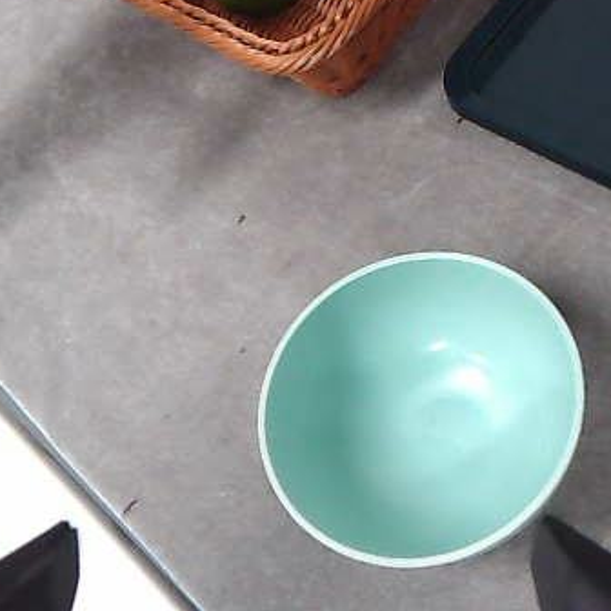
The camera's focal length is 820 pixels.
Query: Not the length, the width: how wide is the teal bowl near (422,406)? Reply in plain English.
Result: The teal bowl near (422,406) measures 0.118 metres across.
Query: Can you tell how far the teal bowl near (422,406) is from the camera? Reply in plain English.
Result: The z-distance from the camera to the teal bowl near (422,406) is 0.347 metres.
